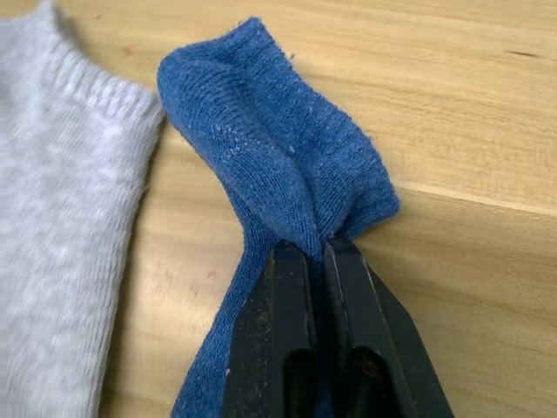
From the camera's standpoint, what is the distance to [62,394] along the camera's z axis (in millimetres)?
92

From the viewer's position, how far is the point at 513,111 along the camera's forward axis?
0.113 m

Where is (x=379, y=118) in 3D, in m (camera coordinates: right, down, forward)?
(0.034, -0.029, 0.116)

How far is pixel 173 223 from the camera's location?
0.110m

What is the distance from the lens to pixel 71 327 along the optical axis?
9.6 cm

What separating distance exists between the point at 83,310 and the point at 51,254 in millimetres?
20

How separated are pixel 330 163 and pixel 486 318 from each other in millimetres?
65

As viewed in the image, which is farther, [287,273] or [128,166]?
[128,166]

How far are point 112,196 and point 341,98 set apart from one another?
82 millimetres

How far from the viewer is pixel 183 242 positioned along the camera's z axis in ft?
0.357

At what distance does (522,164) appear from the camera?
4.32 inches

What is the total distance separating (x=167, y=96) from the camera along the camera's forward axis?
10.1 cm

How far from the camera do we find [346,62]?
0.395ft

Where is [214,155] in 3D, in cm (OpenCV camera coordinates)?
(-1.9, -1.4, 9.8)

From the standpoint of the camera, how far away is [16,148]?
0.367 ft

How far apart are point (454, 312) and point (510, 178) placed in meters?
0.047

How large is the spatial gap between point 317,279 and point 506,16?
4.55 inches

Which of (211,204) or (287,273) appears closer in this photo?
(287,273)

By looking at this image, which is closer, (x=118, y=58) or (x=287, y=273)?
(x=287, y=273)

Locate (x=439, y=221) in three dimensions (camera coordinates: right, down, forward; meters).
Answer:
(0.050, 0.005, 0.107)

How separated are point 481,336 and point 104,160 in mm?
127
